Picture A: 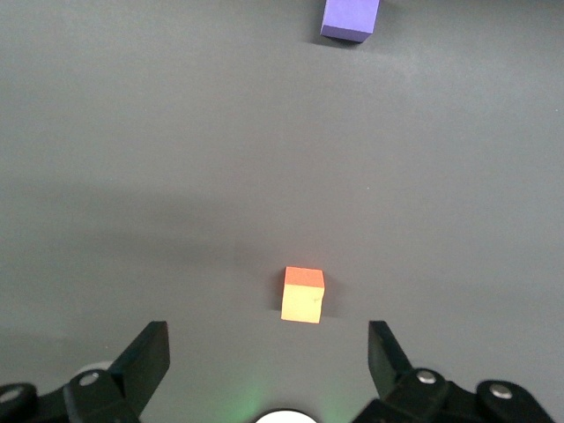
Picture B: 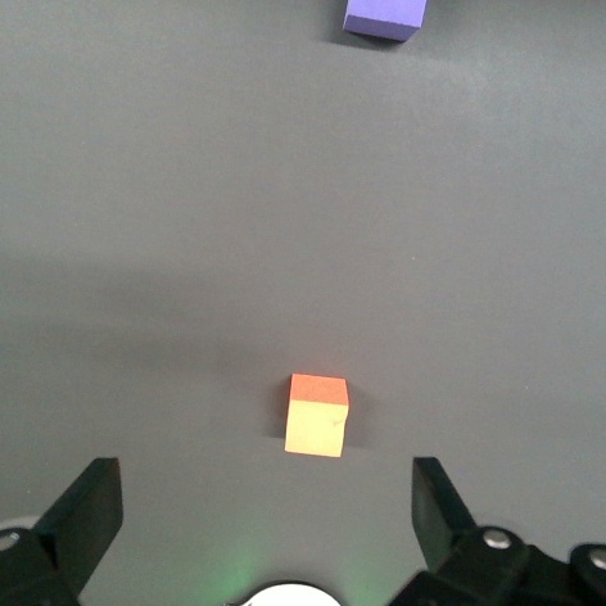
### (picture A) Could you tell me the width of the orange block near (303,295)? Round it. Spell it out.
six centimetres

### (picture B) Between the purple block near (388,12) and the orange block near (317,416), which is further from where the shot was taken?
the orange block

